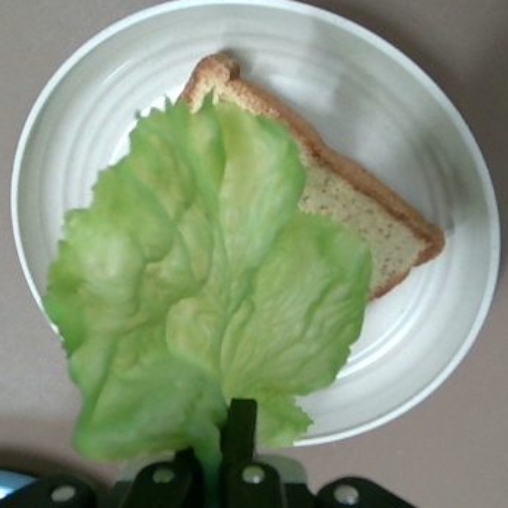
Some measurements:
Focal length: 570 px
With axes x right, y down, z forward, give the vector in mm that goes from the camera to the slice. -> (31, -13, 217)
I need the 3D location of the lettuce in the camera's coordinate frame (x right, y down, z forward). What is it in mm? -> (-16, 16, 137)
